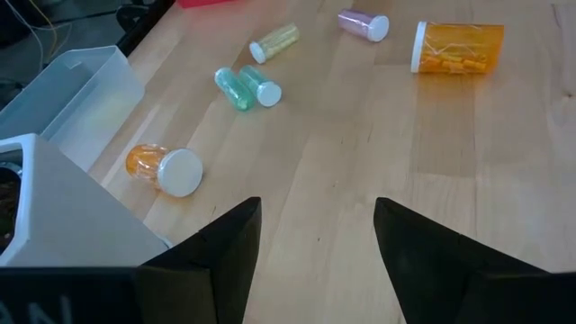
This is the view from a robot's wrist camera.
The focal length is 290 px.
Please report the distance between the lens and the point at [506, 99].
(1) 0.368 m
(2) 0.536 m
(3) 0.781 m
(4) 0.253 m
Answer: 4
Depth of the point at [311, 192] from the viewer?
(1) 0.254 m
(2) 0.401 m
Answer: 1
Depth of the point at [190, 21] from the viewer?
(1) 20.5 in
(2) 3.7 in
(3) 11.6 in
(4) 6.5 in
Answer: 1
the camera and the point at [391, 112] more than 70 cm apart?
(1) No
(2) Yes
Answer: 1
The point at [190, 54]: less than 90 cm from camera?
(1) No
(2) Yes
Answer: 2
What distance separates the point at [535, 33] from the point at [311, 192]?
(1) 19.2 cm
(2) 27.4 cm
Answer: 2
